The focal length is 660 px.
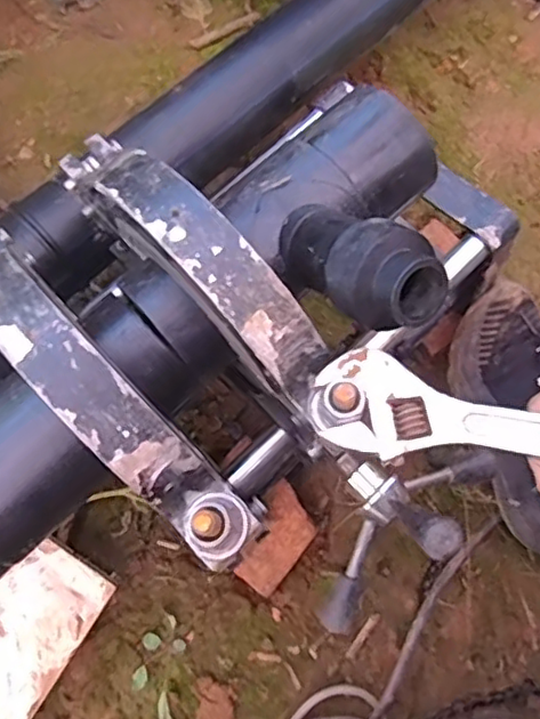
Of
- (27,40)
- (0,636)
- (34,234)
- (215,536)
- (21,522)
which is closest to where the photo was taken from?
(215,536)

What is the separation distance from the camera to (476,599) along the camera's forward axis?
26.88 inches

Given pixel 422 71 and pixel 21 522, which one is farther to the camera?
pixel 422 71

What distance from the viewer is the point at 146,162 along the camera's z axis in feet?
1.224

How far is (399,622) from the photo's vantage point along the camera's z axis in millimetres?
658

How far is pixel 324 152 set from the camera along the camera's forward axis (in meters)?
0.425

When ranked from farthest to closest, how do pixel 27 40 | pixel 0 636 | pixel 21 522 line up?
pixel 27 40 > pixel 0 636 > pixel 21 522

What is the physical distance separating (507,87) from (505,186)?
0.135 meters

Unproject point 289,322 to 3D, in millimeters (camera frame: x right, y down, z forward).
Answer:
(11, -21, 362)

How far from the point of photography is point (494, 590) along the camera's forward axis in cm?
69.0

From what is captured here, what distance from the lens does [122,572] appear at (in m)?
0.651

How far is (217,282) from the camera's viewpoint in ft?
1.140

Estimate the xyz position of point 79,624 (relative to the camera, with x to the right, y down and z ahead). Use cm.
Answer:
(-16.7, 23.0, 59.9)

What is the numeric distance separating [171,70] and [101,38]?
9.2 centimetres

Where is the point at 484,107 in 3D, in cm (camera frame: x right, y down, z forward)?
(25.9, -30.4, 78.3)

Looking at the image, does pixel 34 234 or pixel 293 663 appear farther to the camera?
pixel 293 663

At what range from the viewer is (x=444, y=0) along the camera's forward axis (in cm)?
80.1

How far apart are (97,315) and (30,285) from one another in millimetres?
64

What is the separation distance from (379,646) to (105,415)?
43.6 cm

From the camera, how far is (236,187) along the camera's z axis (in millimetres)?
433

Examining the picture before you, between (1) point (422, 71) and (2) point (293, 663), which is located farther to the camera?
(1) point (422, 71)

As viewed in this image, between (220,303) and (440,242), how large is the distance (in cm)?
40.8

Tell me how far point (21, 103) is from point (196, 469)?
544mm
